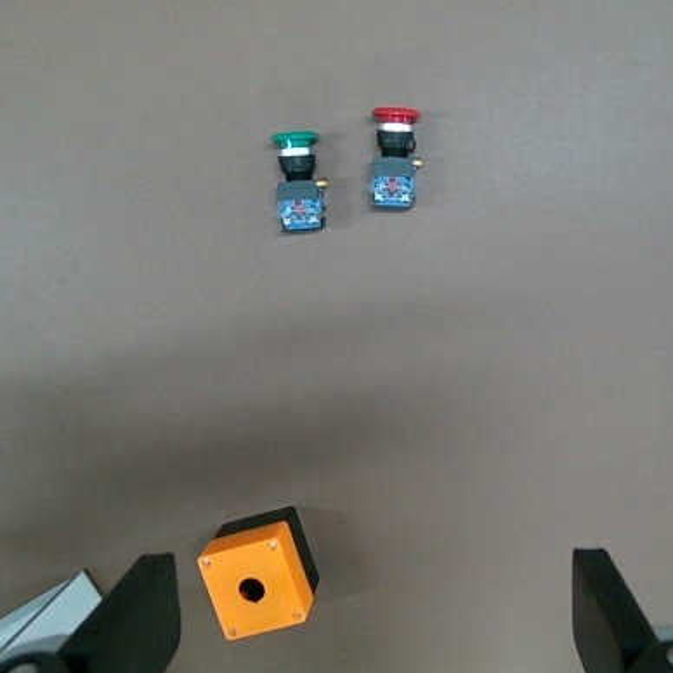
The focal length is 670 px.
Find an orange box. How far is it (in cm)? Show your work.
Position in the image: (261, 574)
Edges: (241, 519), (277, 629)
Size in the image = √((277 − 241)² + (629 − 519)²) = 116 px
Real size ≈ 9.9 cm
Depth = focal length × real size / size in the image = 670 × 9.9 / 116 = 57.2 cm
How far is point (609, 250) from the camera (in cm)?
56.0
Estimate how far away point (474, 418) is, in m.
0.587
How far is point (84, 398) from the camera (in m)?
0.599
